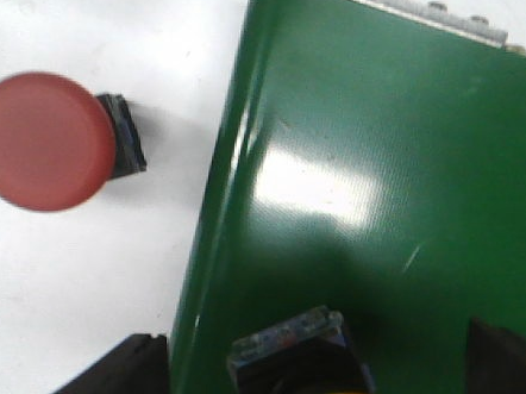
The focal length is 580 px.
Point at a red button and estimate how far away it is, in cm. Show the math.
Pixel: (42, 136)
Edges: (42, 73), (42, 210)
Span in pixels = 210 - 73 = 137 px
Real span ≈ 3.8 cm
Depth = focal length · real span / span in pixels = 580 · 3.8 / 137 = 16.1 cm
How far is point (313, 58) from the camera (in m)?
0.177
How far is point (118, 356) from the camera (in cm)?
10.4
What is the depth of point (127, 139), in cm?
20.9
